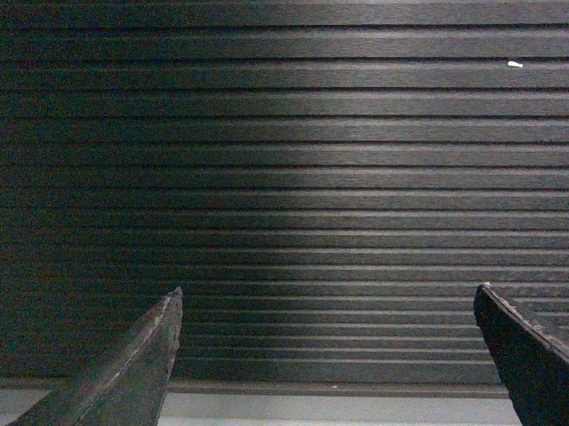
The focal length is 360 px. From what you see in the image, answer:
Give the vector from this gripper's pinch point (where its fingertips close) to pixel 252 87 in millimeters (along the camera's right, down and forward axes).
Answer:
(-40, -132, 191)

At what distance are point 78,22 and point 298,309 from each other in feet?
1.112

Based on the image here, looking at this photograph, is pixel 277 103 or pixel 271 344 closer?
pixel 277 103

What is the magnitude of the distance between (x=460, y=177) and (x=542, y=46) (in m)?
0.117

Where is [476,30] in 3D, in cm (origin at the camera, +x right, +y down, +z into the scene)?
(14.2, -14.5, 27.1)

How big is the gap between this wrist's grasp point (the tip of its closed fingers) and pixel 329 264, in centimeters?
28.4

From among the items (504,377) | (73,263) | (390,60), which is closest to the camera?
(504,377)

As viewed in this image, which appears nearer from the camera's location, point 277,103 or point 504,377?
point 504,377

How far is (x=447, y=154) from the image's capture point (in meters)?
0.321

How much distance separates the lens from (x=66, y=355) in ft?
1.461

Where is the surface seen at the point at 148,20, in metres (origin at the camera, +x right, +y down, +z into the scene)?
(-0.108, -0.152, 0.270)

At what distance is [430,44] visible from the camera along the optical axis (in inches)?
10.86

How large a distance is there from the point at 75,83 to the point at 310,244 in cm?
25.3

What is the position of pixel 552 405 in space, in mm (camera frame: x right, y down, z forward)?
(52, 37, 71)

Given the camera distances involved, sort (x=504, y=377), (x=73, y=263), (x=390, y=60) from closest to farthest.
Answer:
(x=504, y=377), (x=390, y=60), (x=73, y=263)

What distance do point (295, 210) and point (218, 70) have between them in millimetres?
144

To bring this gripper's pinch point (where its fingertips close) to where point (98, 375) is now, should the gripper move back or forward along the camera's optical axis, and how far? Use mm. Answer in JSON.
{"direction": "back", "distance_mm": 31}

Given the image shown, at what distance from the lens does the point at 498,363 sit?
88 mm

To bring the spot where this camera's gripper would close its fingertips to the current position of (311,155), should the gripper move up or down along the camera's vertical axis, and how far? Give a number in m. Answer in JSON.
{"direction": "up", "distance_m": 0.080}

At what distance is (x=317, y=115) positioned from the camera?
0.306 m

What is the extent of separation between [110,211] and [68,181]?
0.148 feet

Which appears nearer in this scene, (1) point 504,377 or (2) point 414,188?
(1) point 504,377

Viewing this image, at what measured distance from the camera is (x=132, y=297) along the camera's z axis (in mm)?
402

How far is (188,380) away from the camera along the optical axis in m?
0.478

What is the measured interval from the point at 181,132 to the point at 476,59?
0.249m

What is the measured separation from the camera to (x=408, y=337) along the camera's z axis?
1.429 ft

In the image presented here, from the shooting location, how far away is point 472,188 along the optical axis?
339 millimetres
